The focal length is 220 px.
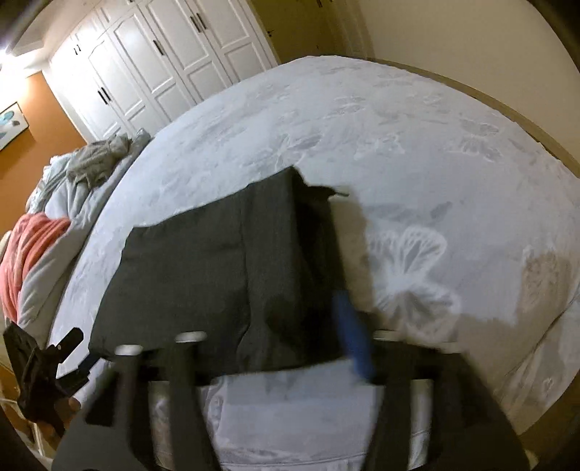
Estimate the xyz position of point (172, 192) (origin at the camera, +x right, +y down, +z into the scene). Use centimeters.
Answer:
(-24.0, -8.9, 40.9)

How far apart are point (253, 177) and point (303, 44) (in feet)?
13.61

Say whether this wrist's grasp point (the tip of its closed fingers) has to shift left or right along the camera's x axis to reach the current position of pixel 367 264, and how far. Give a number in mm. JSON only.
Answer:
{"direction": "right", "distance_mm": 60}

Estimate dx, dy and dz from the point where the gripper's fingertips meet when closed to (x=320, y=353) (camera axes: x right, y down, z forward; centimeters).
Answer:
(2.0, 4.2, 0.4)

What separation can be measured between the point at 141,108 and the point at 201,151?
83.26 inches

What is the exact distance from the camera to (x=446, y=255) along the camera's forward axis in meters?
0.14

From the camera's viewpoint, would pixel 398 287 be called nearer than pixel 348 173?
Yes

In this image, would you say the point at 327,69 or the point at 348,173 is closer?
the point at 348,173

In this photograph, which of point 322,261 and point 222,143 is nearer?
point 322,261

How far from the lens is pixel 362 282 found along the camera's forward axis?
0.520 ft

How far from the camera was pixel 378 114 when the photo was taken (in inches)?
11.66

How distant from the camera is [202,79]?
5.377 feet

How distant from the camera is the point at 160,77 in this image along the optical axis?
1500mm

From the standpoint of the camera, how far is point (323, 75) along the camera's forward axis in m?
0.58

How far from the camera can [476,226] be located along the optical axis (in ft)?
0.46

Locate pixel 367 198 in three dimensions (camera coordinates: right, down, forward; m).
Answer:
(0.076, -0.036, 0.205)

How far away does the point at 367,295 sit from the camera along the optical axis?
5.93 inches

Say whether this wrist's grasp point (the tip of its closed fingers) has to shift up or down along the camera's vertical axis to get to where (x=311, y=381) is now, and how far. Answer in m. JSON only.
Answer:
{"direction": "down", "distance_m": 0.064}

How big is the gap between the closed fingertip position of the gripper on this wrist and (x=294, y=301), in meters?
0.004

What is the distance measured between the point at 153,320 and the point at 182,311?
1.87 inches

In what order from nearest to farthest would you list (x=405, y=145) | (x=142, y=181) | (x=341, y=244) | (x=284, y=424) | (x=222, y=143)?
(x=284, y=424), (x=341, y=244), (x=405, y=145), (x=222, y=143), (x=142, y=181)

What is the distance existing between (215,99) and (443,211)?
4.338ft

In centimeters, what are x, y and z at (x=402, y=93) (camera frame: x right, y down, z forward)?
(21.9, -27.3, 32.1)

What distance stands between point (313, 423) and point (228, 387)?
7.5cm

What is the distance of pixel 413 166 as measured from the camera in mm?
206

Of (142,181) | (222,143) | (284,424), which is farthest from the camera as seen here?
(142,181)

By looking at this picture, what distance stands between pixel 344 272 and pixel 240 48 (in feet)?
7.39
